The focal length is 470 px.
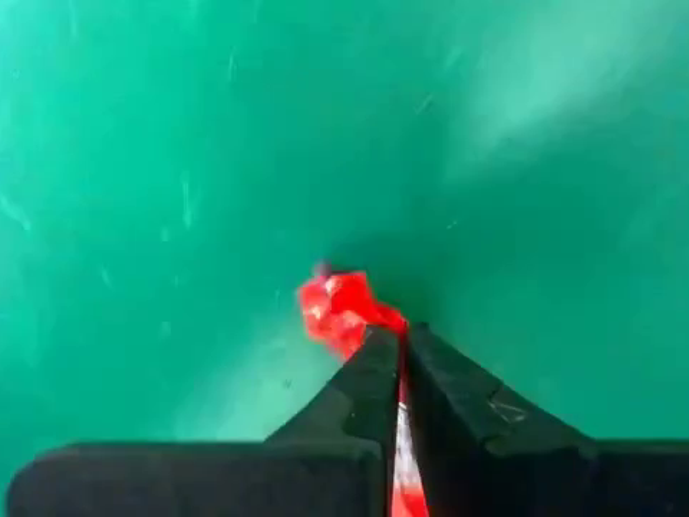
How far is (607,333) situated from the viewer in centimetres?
13.0

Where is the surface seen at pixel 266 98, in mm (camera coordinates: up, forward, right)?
(43, 125, -21)

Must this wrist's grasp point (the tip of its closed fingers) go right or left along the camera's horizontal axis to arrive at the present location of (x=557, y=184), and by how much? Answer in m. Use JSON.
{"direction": "right", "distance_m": 0.043}

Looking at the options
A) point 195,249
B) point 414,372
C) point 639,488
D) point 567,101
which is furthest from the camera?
point 195,249

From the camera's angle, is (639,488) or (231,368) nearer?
(639,488)

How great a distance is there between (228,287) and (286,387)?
37 millimetres

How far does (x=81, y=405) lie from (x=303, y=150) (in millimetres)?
119

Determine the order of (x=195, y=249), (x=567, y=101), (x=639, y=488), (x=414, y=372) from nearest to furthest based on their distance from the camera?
(x=639, y=488)
(x=414, y=372)
(x=567, y=101)
(x=195, y=249)

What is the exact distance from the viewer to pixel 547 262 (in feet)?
0.415

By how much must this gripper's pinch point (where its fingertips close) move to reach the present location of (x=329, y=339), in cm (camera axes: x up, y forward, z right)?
(-0.3, 2.4, -1.8)

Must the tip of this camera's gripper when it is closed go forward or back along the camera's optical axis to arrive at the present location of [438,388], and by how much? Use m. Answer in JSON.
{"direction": "back", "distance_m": 0.036}

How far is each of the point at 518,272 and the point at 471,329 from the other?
2.2 cm

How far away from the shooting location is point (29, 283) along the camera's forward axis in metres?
0.151

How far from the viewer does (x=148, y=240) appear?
0.462ft

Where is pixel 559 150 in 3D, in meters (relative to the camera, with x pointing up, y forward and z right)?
(0.028, 0.119, 0.056)

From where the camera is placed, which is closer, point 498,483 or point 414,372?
point 498,483

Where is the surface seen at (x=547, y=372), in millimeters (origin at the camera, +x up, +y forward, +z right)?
(-34, 136, 60)

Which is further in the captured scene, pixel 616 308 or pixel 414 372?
pixel 616 308

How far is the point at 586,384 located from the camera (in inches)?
5.32

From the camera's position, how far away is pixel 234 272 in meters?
0.140

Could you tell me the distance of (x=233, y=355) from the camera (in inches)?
5.86

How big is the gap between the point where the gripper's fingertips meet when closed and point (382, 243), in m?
0.033

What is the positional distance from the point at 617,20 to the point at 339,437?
0.115 metres

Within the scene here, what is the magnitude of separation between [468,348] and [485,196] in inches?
1.78

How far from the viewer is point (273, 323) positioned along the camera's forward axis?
5.65 inches

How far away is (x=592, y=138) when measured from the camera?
0.383 ft

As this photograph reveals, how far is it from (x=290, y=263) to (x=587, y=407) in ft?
0.325
